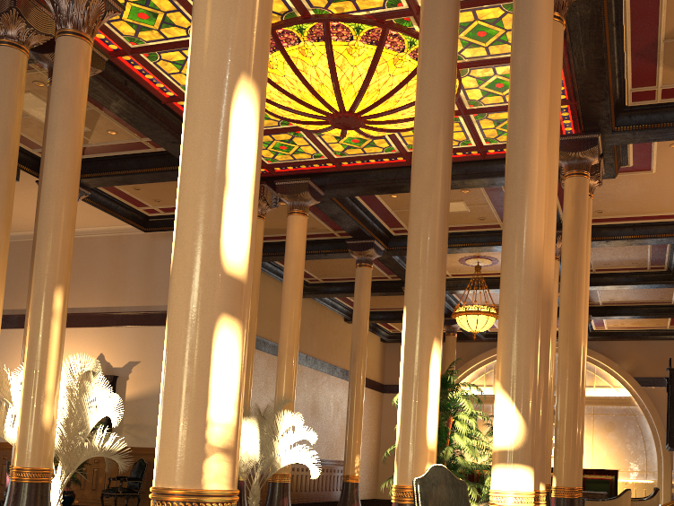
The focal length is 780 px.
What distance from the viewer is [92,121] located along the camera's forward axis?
510 inches

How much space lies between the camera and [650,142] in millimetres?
11402

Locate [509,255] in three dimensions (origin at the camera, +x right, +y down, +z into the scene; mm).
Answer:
(1410, 15, 6413)

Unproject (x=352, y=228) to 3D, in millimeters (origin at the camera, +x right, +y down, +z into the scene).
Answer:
(313, -473, 16193)

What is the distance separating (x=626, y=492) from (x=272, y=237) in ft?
31.3

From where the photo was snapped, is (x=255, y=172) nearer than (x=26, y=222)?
Yes

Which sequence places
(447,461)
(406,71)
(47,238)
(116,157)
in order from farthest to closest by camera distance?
1. (116,157)
2. (406,71)
3. (47,238)
4. (447,461)

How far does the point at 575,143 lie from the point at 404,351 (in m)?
6.00

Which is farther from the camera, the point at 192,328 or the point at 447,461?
the point at 447,461

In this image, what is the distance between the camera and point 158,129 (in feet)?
40.3

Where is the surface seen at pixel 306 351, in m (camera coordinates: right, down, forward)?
(-0.89, 2.86, 22.91)

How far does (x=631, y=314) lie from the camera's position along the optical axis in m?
22.5

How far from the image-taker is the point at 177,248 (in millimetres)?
3440

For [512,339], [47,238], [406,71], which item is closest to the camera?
[512,339]

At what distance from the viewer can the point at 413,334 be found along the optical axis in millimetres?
6508

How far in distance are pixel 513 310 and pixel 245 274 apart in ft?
11.1

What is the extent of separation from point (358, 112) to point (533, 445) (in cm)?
580

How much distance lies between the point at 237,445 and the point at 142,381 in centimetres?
1471

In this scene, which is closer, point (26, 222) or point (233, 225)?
point (233, 225)

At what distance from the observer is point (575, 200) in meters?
11.2

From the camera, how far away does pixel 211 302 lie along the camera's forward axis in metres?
3.31

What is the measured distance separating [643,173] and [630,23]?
4477mm

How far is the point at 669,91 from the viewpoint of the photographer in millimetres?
10623
